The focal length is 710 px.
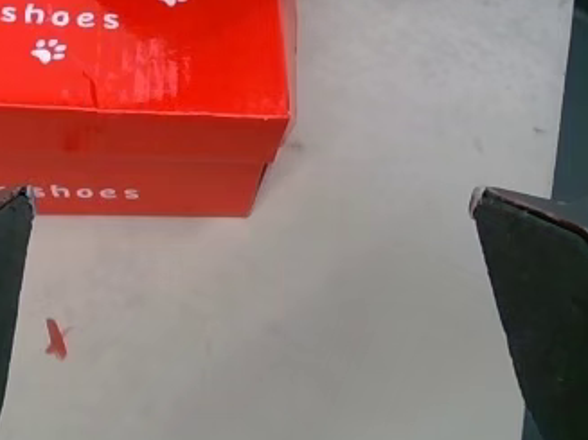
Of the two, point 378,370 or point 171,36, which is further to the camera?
point 378,370

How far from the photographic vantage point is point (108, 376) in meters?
0.24

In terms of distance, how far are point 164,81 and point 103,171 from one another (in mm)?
45

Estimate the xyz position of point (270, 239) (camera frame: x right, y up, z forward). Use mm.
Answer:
(-10, -7, 279)

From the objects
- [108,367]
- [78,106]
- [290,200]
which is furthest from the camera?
[290,200]

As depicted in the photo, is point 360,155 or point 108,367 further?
point 360,155

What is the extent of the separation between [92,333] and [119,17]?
4.40 inches

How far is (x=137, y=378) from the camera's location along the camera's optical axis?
0.24m

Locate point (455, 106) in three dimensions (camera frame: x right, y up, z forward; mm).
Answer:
(71, 51, 327)

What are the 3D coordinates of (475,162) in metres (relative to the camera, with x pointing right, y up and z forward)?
(0.076, 0.025, 0.314)

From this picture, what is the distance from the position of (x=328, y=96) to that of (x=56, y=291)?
0.14m

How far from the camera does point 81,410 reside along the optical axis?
0.775 feet

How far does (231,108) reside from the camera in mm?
206

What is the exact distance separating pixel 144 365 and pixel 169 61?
0.353 feet

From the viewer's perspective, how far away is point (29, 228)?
0.10 meters

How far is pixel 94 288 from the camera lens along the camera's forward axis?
0.26m

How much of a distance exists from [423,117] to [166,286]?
13.9 cm

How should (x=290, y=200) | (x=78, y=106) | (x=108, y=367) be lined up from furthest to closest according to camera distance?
1. (x=290, y=200)
2. (x=108, y=367)
3. (x=78, y=106)

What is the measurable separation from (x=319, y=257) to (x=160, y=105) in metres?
0.10

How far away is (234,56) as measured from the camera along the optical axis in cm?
21.3

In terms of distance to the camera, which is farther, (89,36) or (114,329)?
(114,329)

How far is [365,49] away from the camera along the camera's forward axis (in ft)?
1.09

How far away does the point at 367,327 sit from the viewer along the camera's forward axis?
0.884 feet
